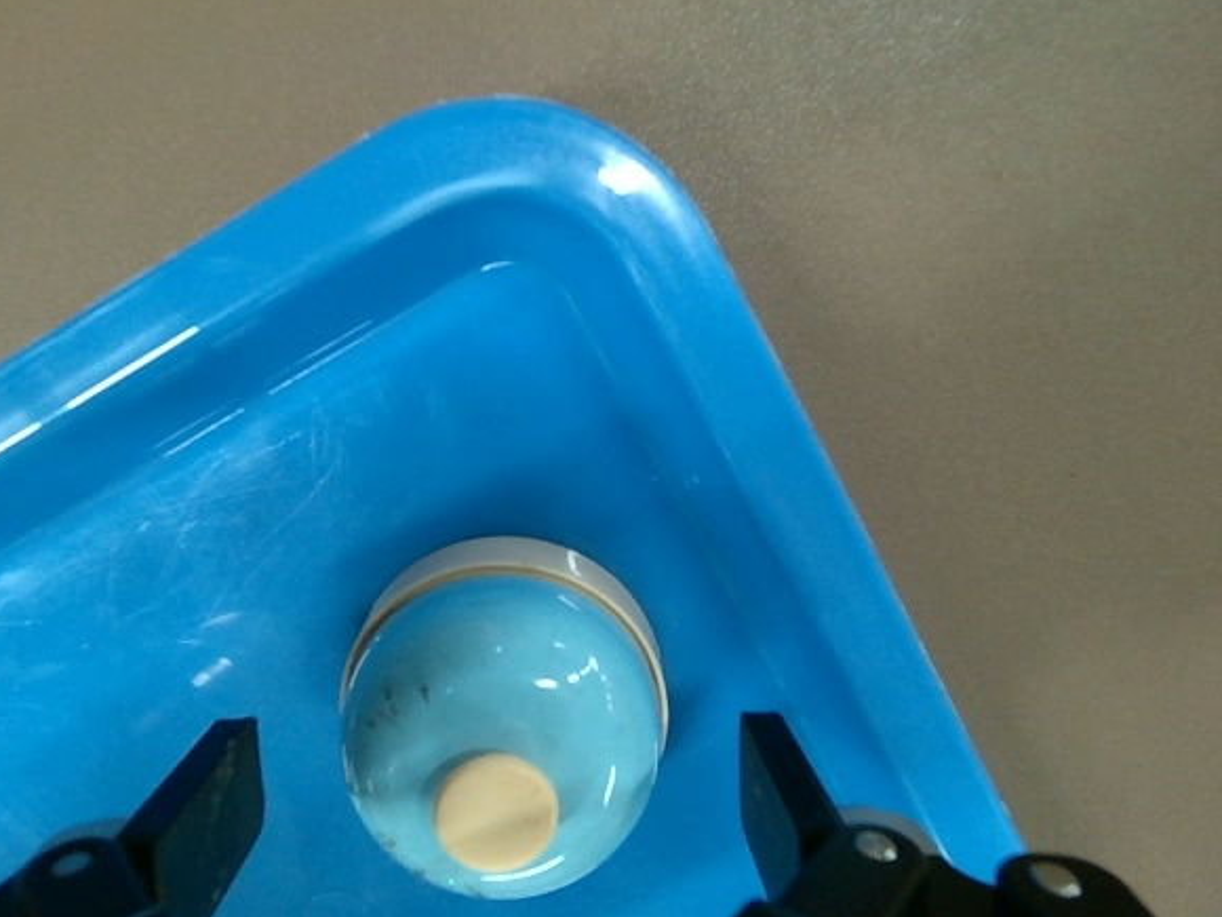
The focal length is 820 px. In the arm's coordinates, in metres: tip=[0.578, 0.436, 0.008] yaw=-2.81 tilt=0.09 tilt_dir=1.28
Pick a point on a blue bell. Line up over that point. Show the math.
Blue bell: pixel (504, 747)
Where the gripper would land: (498, 730)
Error right in the image ≈ 0.004 m
Error up in the image ≈ 0.015 m (as if seen from straight overhead; perspective puts the point's pixel below the landing spot)
Image right, in the arm's axes = (cos(yaw), sin(yaw)) = (cos(-2.81), sin(-2.81)) = (-0.946, -0.326)
Image up, in the arm's axes = (-sin(yaw), cos(yaw)) = (0.326, -0.946)
Move = error right × image right + error up × image up = 0.004 × (-0.946, -0.326) + 0.015 × (0.326, -0.946) = (0.001, -0.015) m
Goal = tip + move = (0.578, 0.436) + (0.001, -0.015) = (0.579, 0.421) m
Distance to move = √(0.001² + (-0.015)²) = 0.015 m
Already lined up (within 0.02 m)? 0.015 < 0.02, so yes
